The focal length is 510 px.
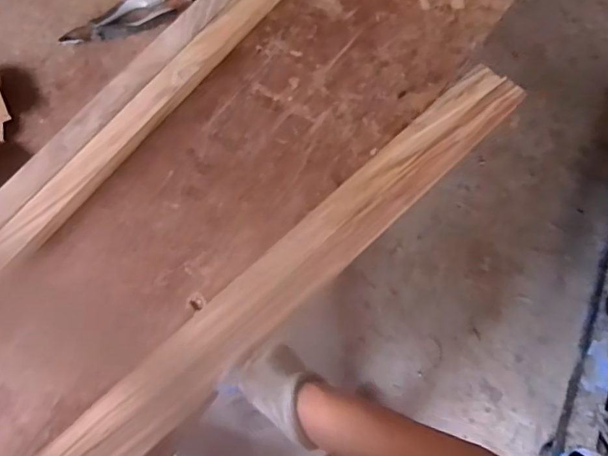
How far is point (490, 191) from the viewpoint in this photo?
168.6 centimetres

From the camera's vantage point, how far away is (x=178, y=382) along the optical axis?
647 mm

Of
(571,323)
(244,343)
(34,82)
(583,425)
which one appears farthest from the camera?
(571,323)

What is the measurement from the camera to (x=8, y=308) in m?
0.666

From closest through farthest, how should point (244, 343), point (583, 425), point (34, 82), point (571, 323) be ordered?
point (244, 343)
point (34, 82)
point (583, 425)
point (571, 323)

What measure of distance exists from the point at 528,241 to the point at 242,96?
1168 mm

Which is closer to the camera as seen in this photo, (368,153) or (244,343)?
(244,343)

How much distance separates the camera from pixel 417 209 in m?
1.568

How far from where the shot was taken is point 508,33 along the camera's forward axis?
1.688 metres

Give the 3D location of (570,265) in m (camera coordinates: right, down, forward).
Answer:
(0.754, 0.099, 1.640)

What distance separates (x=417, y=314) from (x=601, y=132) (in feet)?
2.771

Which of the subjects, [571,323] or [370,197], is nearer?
[370,197]

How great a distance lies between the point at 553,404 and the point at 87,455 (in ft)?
4.240

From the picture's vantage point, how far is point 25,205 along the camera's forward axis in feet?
2.232

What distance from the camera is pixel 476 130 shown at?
800 mm

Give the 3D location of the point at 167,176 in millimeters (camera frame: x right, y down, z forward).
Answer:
(-213, -80, 765)

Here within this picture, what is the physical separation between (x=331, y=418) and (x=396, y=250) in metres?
1.072

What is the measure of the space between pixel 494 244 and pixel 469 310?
8.44 inches

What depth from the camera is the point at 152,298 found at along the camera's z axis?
71.7cm

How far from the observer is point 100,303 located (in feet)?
2.282

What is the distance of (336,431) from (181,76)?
0.537 m

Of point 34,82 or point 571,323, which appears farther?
point 571,323

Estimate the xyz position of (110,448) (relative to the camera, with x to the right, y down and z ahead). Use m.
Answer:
(-0.235, 0.262, 0.610)
